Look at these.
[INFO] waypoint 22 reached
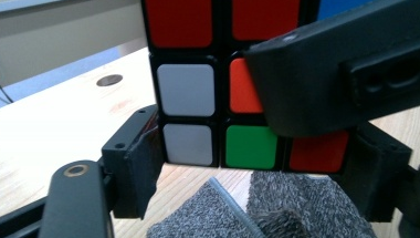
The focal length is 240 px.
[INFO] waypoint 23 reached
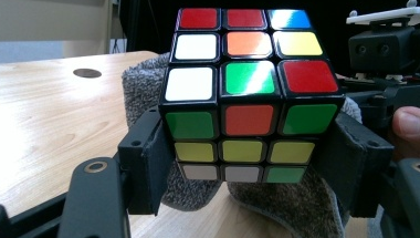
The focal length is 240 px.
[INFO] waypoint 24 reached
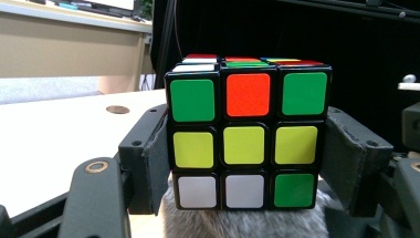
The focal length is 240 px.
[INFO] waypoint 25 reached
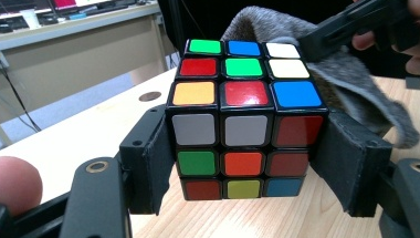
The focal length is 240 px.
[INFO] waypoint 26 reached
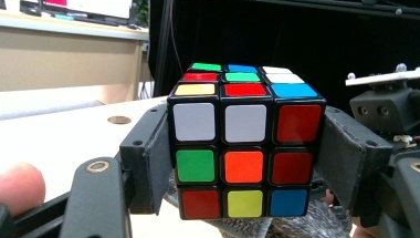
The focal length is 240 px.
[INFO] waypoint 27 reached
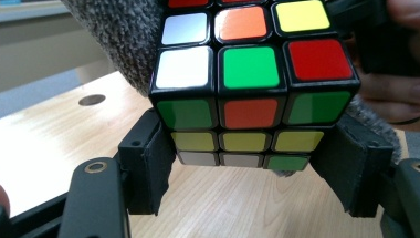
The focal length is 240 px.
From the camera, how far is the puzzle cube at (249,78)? 6.9 cm.
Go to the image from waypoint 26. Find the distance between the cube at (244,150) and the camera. Looks like 9.4 cm.
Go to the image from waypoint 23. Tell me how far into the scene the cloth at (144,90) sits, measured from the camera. That's 16.3 cm.
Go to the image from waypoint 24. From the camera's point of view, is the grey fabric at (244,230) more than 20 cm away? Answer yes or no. No.
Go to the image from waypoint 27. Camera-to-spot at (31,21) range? 134.9 cm or so.
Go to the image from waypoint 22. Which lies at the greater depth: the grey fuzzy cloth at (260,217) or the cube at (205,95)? The grey fuzzy cloth is the more distant one.
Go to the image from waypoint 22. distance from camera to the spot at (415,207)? I'd say 6.3 cm.
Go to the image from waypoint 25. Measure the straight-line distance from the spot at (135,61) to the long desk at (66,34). It comes to 48.3 cm.
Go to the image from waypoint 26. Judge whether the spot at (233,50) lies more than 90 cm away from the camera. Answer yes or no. Yes.
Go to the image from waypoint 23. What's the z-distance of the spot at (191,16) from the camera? 10.9 cm.
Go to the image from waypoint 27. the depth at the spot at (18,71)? 134.3 cm, roughly.
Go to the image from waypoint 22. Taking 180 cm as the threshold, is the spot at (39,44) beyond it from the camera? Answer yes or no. No.
